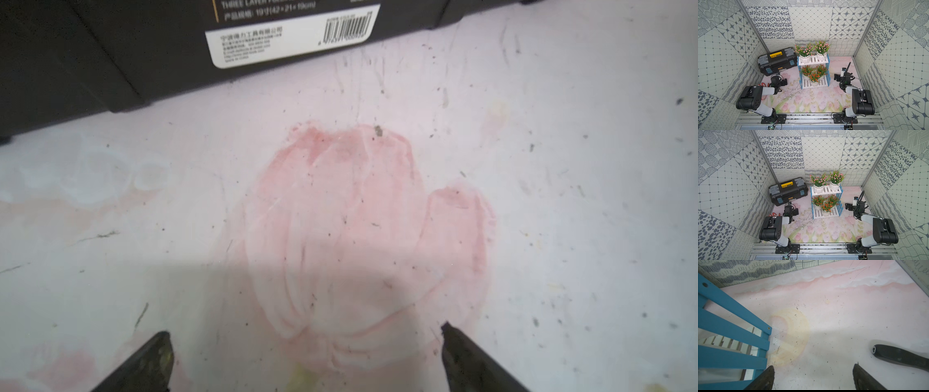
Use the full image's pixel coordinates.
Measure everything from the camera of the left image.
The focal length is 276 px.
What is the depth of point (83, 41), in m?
0.10
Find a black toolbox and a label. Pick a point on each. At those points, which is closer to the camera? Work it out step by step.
Black toolbox: at (90, 14), depth ≈ 9.8 cm
Label: at (296, 32), depth ≈ 12.9 cm
Comparison: 9.8 < 12.9
Closer: black toolbox
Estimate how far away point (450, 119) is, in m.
0.14
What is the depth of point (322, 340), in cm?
10.7
